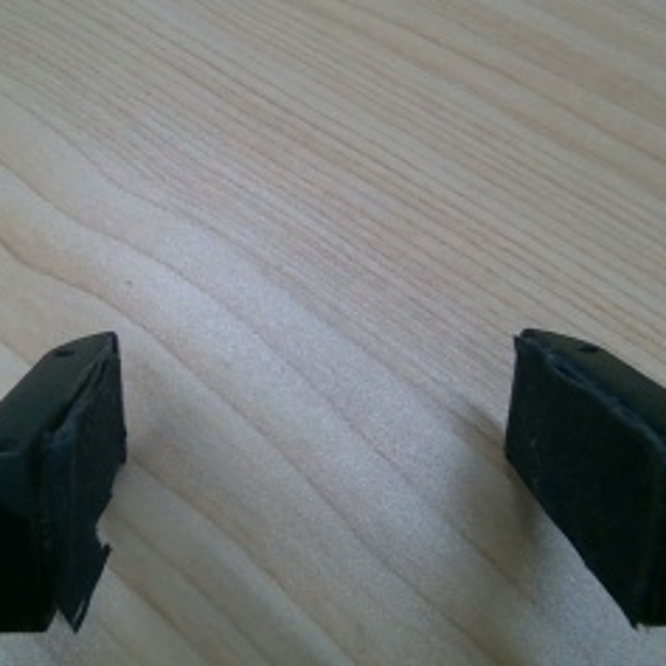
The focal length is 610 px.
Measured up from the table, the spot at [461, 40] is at 0.0 inches.
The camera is 4.1 inches above the table.
